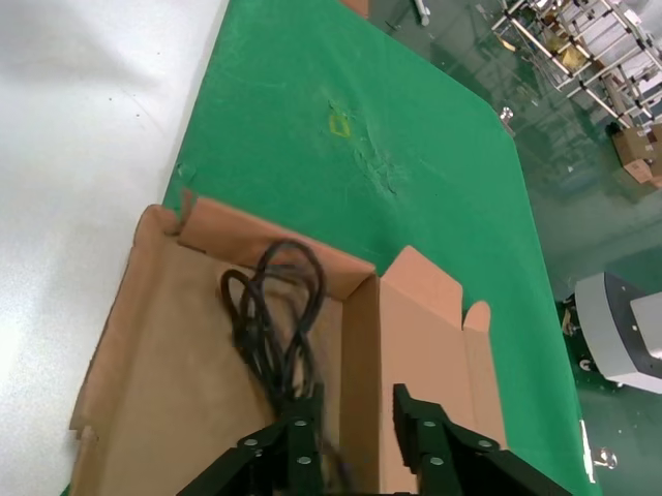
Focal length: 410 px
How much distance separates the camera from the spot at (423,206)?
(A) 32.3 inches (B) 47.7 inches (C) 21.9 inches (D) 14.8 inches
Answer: C
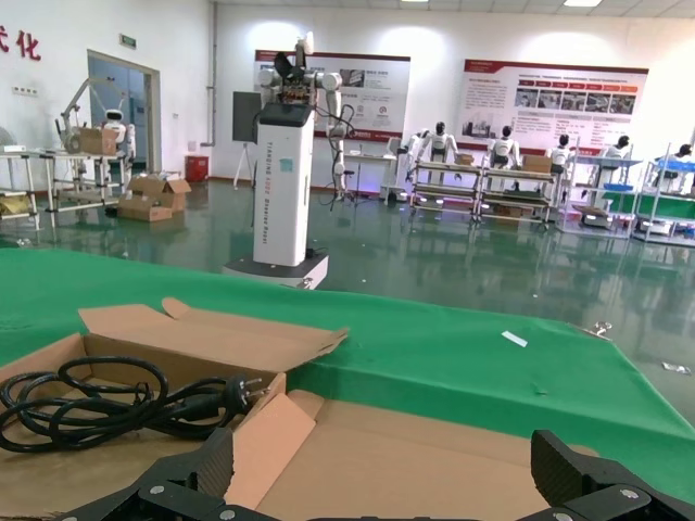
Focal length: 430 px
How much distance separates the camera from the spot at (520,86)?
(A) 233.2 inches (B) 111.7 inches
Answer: A
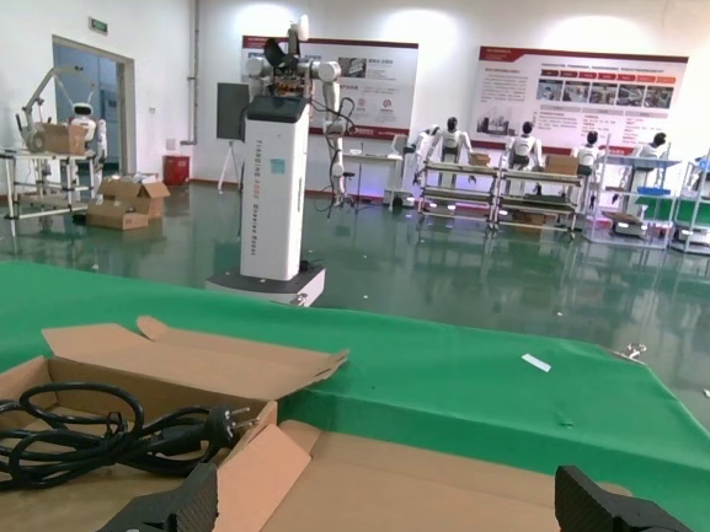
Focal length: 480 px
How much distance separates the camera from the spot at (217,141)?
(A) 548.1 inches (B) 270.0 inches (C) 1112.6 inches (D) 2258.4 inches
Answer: B
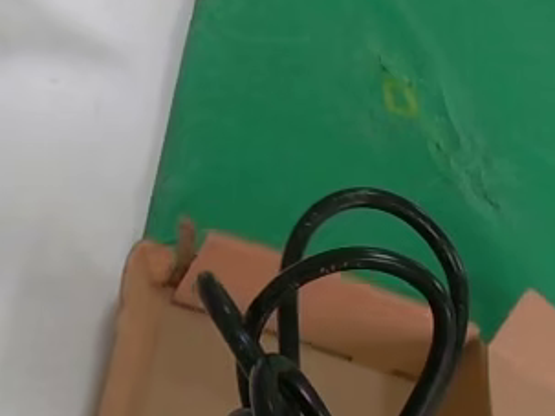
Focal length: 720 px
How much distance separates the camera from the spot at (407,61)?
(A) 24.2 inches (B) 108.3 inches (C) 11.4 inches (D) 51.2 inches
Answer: A
